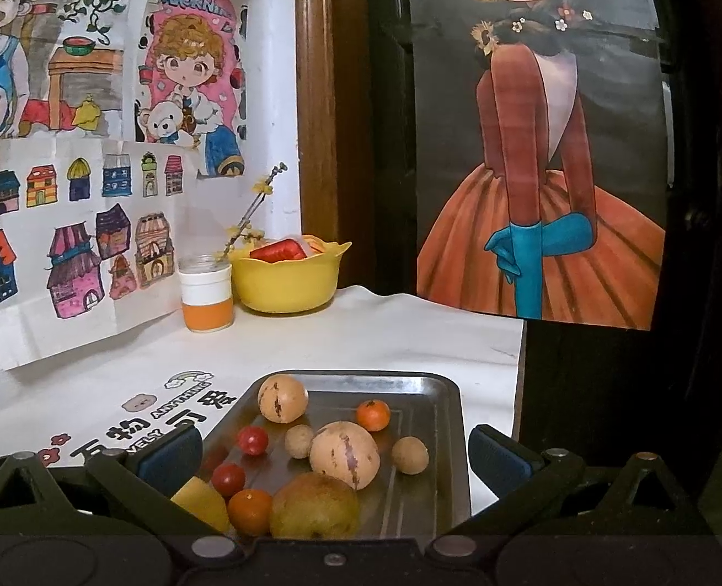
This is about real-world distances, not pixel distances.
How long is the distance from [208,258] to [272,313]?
13.9cm

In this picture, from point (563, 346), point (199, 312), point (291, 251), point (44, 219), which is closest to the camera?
point (44, 219)

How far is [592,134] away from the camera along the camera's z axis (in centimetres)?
75.4

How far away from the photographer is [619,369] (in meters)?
0.853

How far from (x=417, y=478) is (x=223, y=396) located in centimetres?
22.5

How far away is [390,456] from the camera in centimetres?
30.1

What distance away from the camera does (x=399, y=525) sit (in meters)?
0.227

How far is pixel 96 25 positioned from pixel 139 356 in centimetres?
46.2

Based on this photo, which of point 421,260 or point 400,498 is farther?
point 421,260

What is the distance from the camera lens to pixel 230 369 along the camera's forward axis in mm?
462

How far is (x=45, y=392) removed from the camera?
0.367m

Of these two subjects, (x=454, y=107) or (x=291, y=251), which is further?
(x=454, y=107)

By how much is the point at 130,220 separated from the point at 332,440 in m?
0.412

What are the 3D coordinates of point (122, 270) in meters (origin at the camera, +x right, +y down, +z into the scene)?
(-0.309, -0.035, 0.474)

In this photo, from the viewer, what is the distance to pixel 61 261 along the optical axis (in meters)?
0.390

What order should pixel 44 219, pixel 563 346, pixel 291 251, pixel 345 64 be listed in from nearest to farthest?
pixel 44 219 → pixel 291 251 → pixel 345 64 → pixel 563 346

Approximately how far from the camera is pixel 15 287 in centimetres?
33.8

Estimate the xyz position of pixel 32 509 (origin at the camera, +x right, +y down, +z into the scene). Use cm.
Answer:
(-5.6, 3.6, 4.6)

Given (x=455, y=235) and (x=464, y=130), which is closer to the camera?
(x=464, y=130)

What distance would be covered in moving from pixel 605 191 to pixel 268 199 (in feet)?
2.373

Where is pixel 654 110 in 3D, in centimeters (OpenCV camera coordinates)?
(66.3, -42.5, 68.5)

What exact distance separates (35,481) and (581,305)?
98.2 cm

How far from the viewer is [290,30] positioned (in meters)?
0.703
